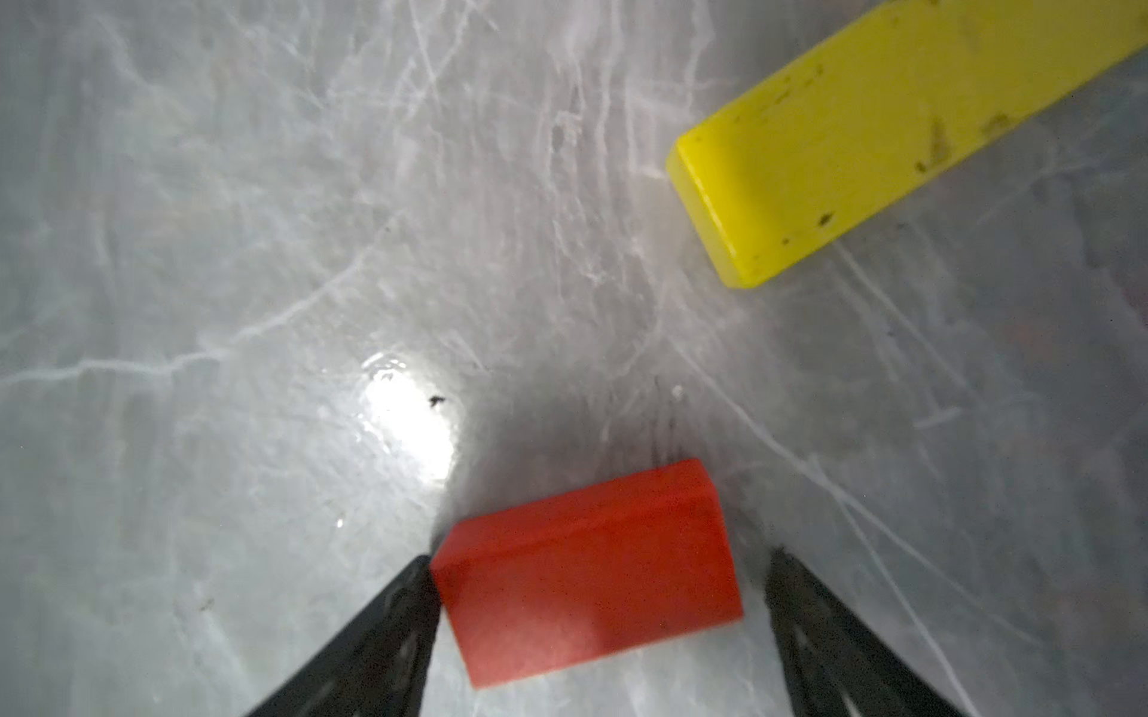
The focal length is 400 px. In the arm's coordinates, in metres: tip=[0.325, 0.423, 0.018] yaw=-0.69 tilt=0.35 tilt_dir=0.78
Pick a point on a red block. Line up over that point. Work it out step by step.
Red block: pixel (595, 571)
Spot straight below the gripper: (588, 581)
Error right in the picture ≈ 0.001 m
Error up in the picture ≈ 0.011 m
Picture right, in the arm's axes = (cos(yaw), sin(yaw)) = (cos(-0.69), sin(-0.69)) = (0.771, -0.637)
Picture up, in the arm's axes = (-sin(yaw), cos(yaw)) = (0.637, 0.771)
Move = error right * picture right + error up * picture up = 0.001 * (0.771, -0.637) + 0.011 * (0.637, 0.771) = (0.008, 0.008) m
Target = tip + move = (0.325, 0.423) + (0.008, 0.008) = (0.333, 0.431) m
Distance to move = sqrt(0.008^2 + 0.008^2) = 0.011 m
Lined up before the move (within 0.02 m)? 0.011 < 0.02, so yes
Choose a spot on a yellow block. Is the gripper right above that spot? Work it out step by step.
Yellow block: pixel (934, 73)
Spot straight below the gripper: (588, 581)
Error right in the picture ≈ 0.058 m
Error up in the picture ≈ 0.099 m
Picture right, in the arm's axes = (cos(yaw), sin(yaw)) = (cos(-0.69), sin(-0.69)) = (0.771, -0.637)
Picture up, in the arm's axes = (-sin(yaw), cos(yaw)) = (0.637, 0.771)
Move = error right * picture right + error up * picture up = 0.058 * (0.771, -0.637) + 0.099 * (0.637, 0.771) = (0.108, 0.039) m
Target = tip + move = (0.325, 0.423) + (0.108, 0.039) = (0.433, 0.462) m
Distance to move = sqrt(0.108^2 + 0.039^2) = 0.115 m
Lined up (within 0.02 m)? 0.115 >= 0.02, so no
